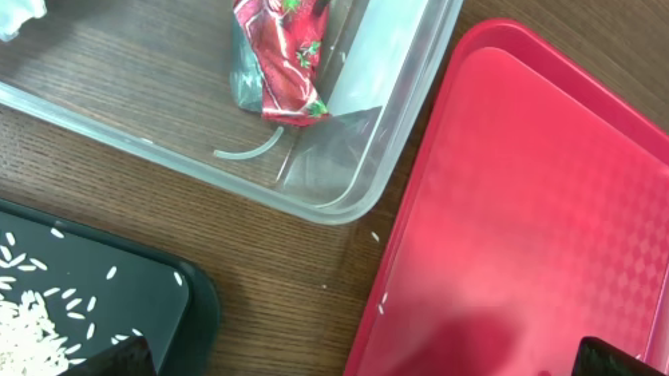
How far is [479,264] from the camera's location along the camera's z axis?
0.928 ft

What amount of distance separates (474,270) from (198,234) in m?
0.175

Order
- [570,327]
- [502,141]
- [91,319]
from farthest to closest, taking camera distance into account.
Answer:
[570,327], [502,141], [91,319]

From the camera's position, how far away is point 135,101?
0.212 m

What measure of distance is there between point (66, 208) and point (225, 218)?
0.069m

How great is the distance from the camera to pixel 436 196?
0.271 m

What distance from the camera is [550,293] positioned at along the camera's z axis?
0.306 metres

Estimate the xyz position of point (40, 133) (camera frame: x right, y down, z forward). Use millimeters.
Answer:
(-127, -24, 199)

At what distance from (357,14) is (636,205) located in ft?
0.923

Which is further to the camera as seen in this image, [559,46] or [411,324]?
[559,46]

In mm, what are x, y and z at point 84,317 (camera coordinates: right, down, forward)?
(-112, 58, 200)

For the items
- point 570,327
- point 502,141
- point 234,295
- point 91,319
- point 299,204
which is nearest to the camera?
point 299,204

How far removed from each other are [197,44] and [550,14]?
0.823 feet

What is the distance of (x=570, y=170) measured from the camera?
1.032 feet

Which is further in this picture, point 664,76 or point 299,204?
point 664,76

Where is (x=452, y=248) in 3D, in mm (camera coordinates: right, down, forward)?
(77, 39, 275)

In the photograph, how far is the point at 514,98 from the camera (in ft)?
0.970

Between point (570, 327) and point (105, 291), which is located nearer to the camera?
point (105, 291)

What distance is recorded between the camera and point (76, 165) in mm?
203

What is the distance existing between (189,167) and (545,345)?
0.289 metres

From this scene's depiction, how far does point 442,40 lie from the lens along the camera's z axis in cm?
15.8

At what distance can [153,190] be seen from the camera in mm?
215

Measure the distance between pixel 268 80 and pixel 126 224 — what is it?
9.5 cm
